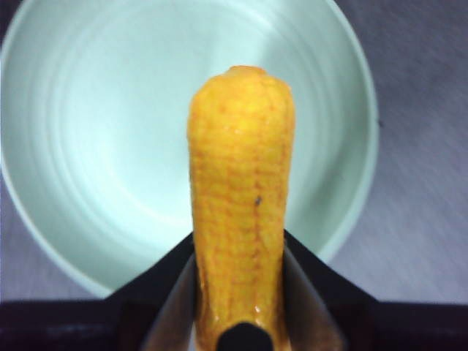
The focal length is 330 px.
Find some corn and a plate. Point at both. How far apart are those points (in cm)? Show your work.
Corn: at (241, 198), depth ≈ 9.1 cm
Plate: at (110, 146), depth ≈ 20.2 cm
Gap in the image plane ≈ 8.3 cm
Depth gap = 20.2 − 9.1 = 11.1 cm
Distance = √(gap in the image plane² + depth gap²) = √(8.3² + 11.1²) = 13.9 cm
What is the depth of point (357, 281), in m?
0.23
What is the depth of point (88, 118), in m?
0.20
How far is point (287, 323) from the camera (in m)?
0.11
